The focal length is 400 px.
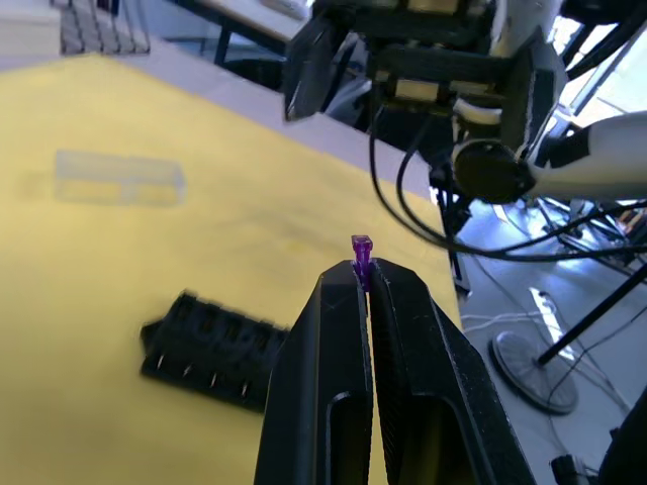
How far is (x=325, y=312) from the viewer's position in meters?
0.070

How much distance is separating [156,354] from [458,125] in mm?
282

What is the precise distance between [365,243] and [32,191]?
28.8 cm

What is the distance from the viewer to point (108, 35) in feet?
1.969

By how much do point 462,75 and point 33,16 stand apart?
530mm

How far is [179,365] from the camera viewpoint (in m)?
0.209

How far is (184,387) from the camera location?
0.690 ft

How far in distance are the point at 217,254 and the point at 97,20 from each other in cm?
54.8

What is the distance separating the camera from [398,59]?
16.6 centimetres

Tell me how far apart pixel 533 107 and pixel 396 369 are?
0.111m

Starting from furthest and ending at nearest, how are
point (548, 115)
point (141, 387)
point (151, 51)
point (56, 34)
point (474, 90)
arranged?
point (151, 51)
point (56, 34)
point (141, 387)
point (474, 90)
point (548, 115)

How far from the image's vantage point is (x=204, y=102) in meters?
0.527

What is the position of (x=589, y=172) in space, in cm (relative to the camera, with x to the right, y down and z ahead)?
(21.0, -5.3, 31.1)

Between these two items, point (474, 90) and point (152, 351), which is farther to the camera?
point (152, 351)

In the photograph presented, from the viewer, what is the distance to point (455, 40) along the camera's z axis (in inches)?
6.23

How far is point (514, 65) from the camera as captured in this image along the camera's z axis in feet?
0.495

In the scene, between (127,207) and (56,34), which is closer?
(127,207)

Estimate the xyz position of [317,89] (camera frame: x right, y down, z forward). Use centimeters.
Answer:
(-0.2, -6.1, 16.2)

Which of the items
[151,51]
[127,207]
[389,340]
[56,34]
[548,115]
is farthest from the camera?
[151,51]

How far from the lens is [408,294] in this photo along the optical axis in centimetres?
7.5

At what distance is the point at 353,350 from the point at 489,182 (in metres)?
0.312

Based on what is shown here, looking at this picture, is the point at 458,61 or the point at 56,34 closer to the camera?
the point at 458,61

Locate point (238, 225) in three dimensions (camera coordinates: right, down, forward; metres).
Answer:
(-0.074, -0.012, 0.345)
